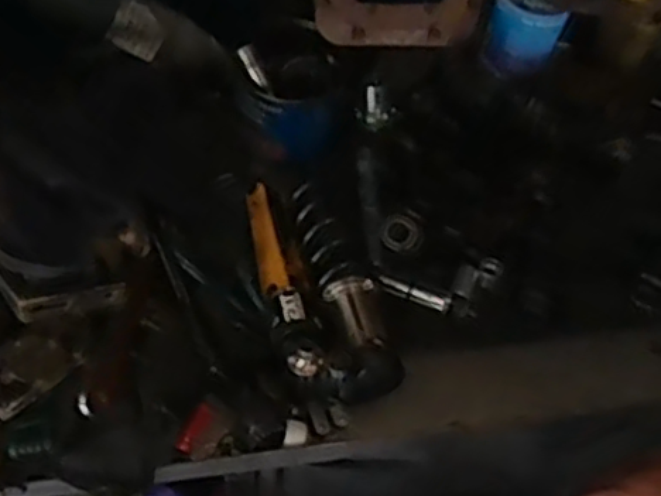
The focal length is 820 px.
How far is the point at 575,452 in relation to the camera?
27.83 inches

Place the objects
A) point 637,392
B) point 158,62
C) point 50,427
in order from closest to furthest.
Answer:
point 50,427, point 637,392, point 158,62

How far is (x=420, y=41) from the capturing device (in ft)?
1.47

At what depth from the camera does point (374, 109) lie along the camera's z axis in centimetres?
78.8

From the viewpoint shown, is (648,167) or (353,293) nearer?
(353,293)

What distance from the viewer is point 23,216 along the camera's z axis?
0.57m

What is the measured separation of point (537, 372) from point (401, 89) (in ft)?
0.98

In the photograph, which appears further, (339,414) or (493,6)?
(493,6)

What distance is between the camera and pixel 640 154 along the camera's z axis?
30.96 inches

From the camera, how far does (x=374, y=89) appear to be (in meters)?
0.78

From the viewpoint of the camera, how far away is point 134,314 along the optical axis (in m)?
0.62

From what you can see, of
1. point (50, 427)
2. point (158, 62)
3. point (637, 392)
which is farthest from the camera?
point (158, 62)

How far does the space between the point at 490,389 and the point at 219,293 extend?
22.7 centimetres

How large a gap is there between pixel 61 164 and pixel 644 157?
1.726ft

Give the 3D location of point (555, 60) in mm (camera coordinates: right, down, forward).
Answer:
(244, -204, 919)

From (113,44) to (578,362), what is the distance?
0.49 meters

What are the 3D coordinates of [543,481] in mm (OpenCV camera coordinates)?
(191, 211, 753)

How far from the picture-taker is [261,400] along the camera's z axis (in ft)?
1.99

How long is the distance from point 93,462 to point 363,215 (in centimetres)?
31.7

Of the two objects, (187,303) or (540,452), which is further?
(540,452)

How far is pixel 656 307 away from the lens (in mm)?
693

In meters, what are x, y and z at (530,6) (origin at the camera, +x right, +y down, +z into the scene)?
(0.184, -0.223, 0.781)

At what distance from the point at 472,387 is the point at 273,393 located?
0.16 m
